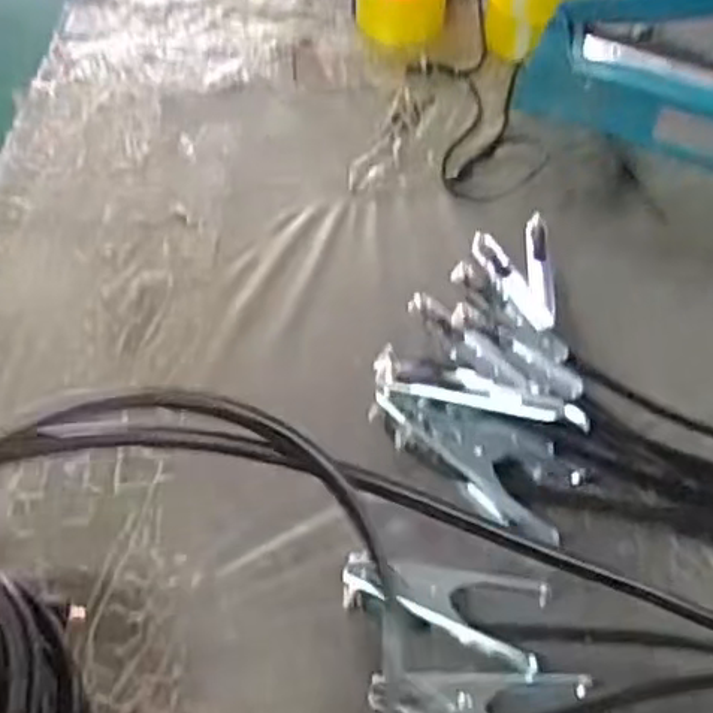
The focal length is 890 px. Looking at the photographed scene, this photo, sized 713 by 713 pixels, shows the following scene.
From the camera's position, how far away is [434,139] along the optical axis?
0.883 meters

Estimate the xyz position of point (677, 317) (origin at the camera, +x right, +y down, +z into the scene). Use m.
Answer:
(0.273, -0.033, 0.746)

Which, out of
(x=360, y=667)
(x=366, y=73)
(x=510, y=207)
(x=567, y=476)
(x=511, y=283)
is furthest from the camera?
(x=366, y=73)

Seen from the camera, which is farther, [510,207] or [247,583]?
[510,207]

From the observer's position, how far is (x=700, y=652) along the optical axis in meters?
0.579

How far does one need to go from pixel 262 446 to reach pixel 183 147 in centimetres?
60.8

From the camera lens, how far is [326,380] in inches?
28.06

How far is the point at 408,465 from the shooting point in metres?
0.682

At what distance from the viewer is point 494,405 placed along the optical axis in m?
0.627

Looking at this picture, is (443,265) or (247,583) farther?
(443,265)

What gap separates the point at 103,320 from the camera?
764 mm

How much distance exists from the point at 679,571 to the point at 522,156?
421 millimetres

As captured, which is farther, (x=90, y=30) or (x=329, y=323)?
(x=90, y=30)

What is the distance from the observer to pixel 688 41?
2.851 feet

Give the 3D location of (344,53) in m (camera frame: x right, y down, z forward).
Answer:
(-0.013, -0.336, 0.970)

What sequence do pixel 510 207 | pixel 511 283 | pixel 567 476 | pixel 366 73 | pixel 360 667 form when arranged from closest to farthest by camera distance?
pixel 360 667
pixel 567 476
pixel 511 283
pixel 510 207
pixel 366 73

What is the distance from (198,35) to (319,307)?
1.379ft

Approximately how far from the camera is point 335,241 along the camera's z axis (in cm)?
81.4

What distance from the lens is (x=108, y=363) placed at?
0.738 meters

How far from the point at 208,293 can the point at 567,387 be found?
0.319 meters

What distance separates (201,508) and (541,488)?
0.814 ft

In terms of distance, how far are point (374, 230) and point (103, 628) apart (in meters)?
0.407

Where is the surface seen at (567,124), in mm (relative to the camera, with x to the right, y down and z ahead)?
(213, -234, 879)
